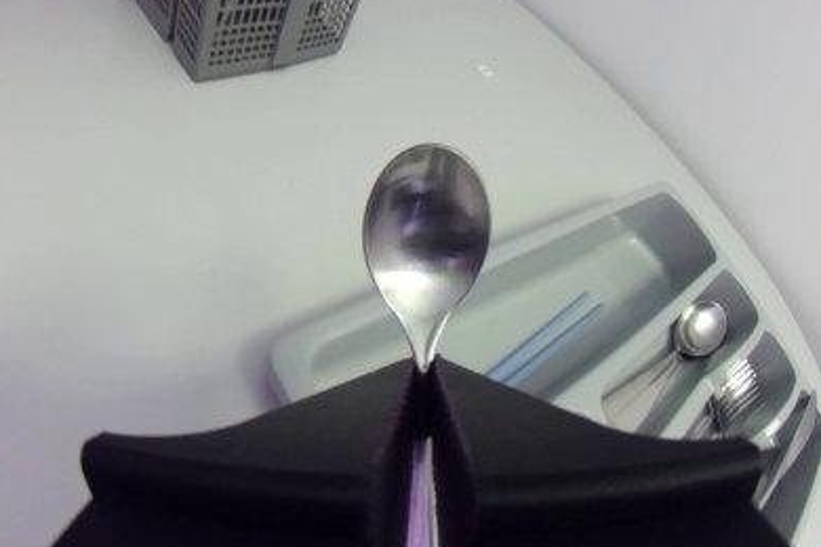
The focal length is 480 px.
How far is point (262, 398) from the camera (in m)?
0.20
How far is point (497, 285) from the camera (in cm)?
27.4
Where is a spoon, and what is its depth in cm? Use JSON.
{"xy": [426, 234], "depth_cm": 10.1}
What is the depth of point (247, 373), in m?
0.21
